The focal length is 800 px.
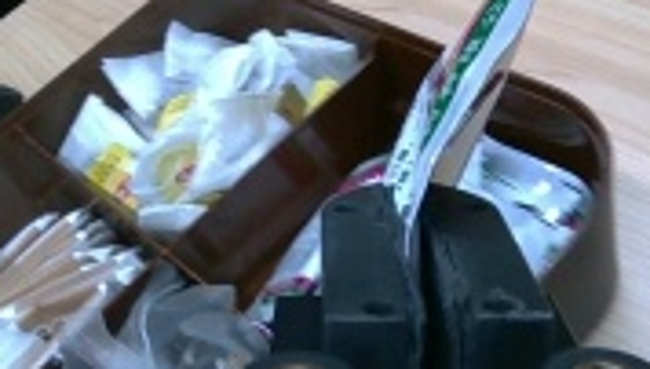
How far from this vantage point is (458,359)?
0.255 ft

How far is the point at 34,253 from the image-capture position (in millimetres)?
340

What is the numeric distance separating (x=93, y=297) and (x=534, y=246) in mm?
160

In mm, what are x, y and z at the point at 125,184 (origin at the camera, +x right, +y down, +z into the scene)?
(-89, 0, 357)

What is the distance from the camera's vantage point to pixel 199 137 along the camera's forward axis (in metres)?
0.334

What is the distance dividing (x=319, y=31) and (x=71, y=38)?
22.8 centimetres

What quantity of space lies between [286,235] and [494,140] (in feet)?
0.308

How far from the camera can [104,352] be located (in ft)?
0.883

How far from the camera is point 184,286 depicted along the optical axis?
11.45 inches

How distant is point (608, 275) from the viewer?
267 mm

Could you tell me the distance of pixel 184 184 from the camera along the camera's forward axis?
329 millimetres

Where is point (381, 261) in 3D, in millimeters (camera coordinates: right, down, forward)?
(6, 9, 88)

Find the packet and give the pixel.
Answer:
(480,56)

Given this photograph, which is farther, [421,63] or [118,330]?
[421,63]

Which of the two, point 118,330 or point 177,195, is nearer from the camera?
point 118,330

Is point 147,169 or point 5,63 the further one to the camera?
point 5,63

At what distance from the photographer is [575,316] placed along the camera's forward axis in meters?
0.259

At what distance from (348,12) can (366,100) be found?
3.8 cm
